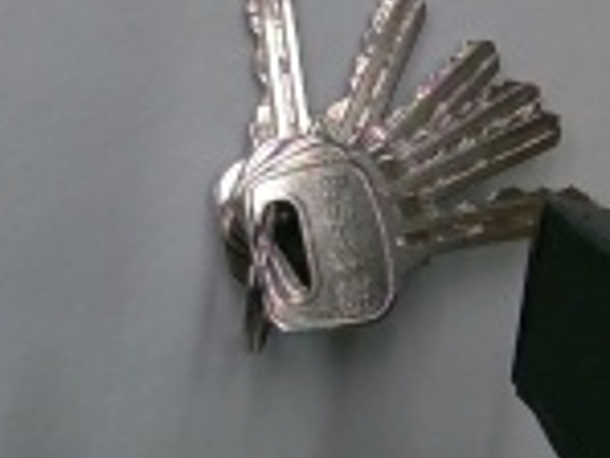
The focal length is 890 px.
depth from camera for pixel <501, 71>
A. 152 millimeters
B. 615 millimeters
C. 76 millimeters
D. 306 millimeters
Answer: A
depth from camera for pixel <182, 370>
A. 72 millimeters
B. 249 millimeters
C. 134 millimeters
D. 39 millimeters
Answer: C
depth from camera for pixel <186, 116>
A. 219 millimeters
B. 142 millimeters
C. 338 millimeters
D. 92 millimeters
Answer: B
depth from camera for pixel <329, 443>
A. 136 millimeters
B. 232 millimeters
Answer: A
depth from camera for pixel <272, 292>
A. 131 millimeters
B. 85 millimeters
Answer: A
